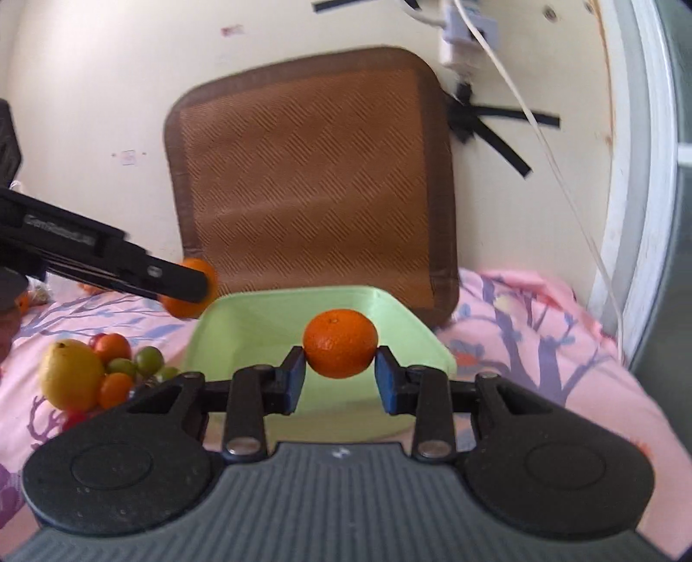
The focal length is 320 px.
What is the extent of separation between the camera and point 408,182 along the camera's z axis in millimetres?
369

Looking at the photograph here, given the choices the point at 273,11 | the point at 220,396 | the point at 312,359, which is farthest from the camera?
the point at 273,11

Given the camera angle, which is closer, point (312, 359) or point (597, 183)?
point (312, 359)

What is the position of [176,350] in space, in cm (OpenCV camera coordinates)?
(-16.0, 7.3, 28.6)

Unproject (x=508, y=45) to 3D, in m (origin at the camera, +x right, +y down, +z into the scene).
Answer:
(0.230, -0.313, 0.305)

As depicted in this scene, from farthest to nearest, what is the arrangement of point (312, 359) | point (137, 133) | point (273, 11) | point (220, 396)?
point (137, 133)
point (273, 11)
point (312, 359)
point (220, 396)

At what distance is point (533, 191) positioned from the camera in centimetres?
36.9

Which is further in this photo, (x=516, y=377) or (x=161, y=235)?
(x=161, y=235)

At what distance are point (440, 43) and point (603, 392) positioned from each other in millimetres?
436

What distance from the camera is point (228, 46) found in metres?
0.358

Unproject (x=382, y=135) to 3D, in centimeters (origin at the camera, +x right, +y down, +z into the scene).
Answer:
(5.3, -17.0, 35.9)

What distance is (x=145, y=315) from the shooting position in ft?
1.183

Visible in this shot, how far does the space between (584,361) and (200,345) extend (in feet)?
1.138

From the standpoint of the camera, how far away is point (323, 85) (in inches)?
13.76

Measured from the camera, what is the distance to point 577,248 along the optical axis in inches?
14.93

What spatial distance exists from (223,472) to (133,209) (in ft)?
1.811

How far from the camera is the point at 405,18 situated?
1.037 feet

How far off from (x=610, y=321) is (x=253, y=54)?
2.120 ft

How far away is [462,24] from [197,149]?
0.380 metres

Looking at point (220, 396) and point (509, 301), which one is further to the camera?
point (509, 301)

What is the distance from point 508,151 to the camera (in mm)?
356

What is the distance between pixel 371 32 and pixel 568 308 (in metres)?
0.442

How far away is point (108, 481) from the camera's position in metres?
0.038
